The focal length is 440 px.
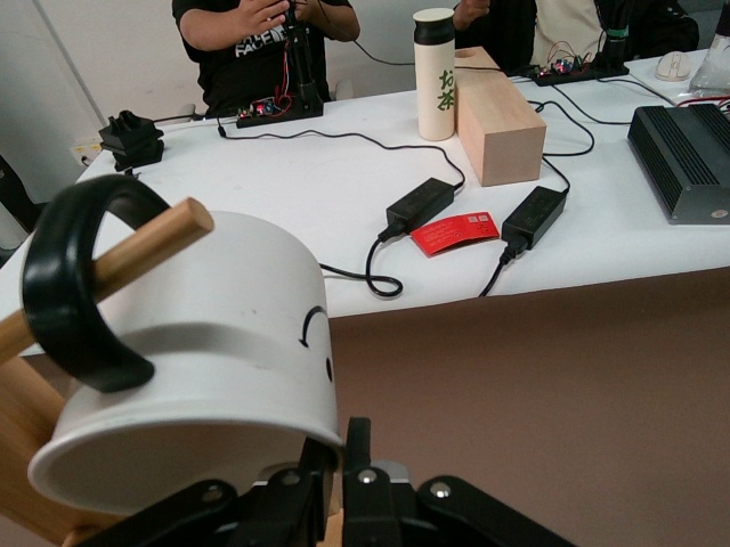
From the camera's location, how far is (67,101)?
1.756m

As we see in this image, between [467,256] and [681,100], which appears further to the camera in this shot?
[681,100]

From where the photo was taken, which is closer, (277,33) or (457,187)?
(457,187)

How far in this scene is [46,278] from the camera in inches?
3.35

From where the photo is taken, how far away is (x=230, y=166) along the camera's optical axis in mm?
843

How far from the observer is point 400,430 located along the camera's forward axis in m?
0.413

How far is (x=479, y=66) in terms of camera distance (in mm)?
828

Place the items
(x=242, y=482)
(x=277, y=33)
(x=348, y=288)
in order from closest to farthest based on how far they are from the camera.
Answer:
(x=242, y=482) → (x=348, y=288) → (x=277, y=33)

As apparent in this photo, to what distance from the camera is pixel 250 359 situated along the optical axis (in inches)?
4.76

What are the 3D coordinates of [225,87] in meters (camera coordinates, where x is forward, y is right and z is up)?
(1.263, -0.412, 0.551)

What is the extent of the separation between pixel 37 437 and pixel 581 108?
96.6cm

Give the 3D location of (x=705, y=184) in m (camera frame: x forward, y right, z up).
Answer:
(0.545, 0.419, 0.118)

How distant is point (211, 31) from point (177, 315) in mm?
1202

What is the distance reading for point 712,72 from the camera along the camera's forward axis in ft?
2.710

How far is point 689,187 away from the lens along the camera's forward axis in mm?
547

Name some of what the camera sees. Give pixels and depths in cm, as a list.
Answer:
- black handle (71, 286): 8.6 cm
- rack peg (143, 254): 9.4 cm

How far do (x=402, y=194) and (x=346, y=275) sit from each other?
0.650 ft

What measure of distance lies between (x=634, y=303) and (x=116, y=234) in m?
0.751
